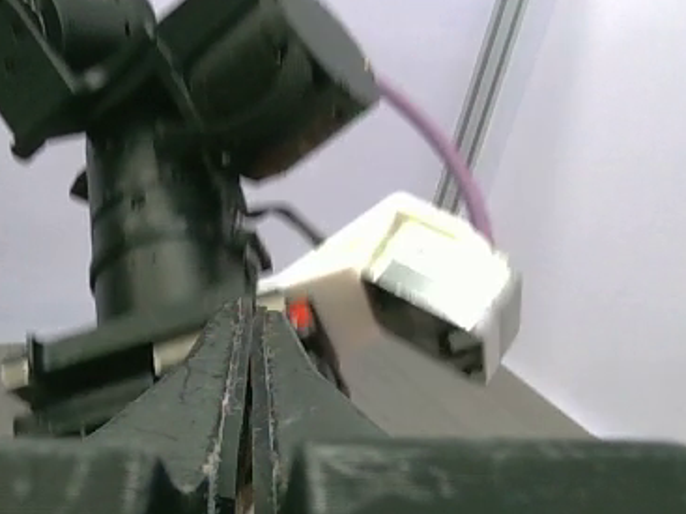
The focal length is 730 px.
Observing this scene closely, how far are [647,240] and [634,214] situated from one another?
1.28 inches

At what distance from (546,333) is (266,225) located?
37.3cm

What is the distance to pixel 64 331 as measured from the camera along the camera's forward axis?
31.83 inches

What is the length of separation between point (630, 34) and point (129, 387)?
78.6cm

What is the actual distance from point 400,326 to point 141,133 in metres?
0.123

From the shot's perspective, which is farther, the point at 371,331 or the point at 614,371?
the point at 614,371

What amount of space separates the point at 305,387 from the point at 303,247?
0.852 metres

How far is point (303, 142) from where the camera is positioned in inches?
10.04

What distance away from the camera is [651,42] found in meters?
0.824

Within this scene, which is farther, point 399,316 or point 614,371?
point 614,371

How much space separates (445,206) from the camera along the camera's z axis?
40.63 inches

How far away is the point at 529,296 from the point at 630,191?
183 mm

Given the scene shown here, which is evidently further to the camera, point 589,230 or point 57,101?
point 589,230

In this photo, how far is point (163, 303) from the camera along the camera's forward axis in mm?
231

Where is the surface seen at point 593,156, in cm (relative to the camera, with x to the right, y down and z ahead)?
(28.8, -11.8, 88.0)

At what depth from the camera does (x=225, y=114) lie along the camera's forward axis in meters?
0.248

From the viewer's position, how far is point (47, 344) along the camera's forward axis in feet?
0.713

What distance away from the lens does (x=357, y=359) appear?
88.1cm

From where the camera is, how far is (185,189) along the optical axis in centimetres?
25.9

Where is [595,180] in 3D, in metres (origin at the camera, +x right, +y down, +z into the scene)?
(0.289, -0.089, 0.878)

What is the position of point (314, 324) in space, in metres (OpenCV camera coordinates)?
(-0.009, 0.020, 0.216)

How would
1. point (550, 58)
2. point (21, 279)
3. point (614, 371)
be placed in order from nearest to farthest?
point (21, 279) → point (614, 371) → point (550, 58)

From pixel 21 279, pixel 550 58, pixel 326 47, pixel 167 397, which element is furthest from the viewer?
pixel 550 58
